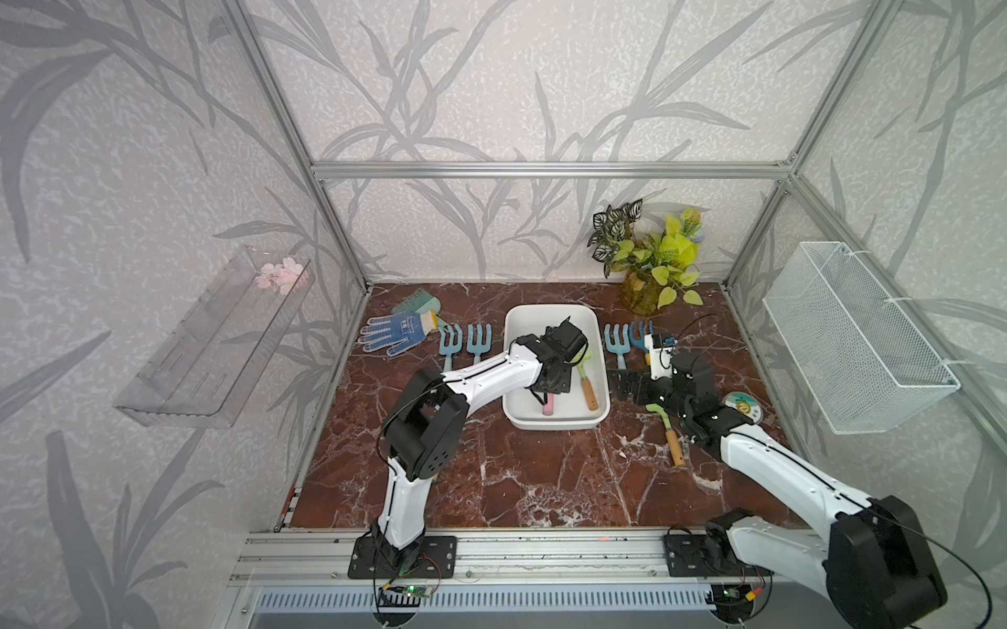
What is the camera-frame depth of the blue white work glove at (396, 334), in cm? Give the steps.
True span ≈ 21.1 cm
Edge pixels: (359, 336), (433, 331)
Span in pixels = √((433 - 359)² + (336 - 331)²) = 74 px
Focal length ≈ 390 px
Distance from the camera = focal length · true span / span in pixels = 390 · 21.1 / 74 = 111.2 cm
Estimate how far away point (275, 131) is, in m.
0.85
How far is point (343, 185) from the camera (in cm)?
100.6
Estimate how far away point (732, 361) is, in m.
1.05
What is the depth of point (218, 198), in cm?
70.8
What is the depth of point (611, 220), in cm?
106.5
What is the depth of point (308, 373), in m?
0.99
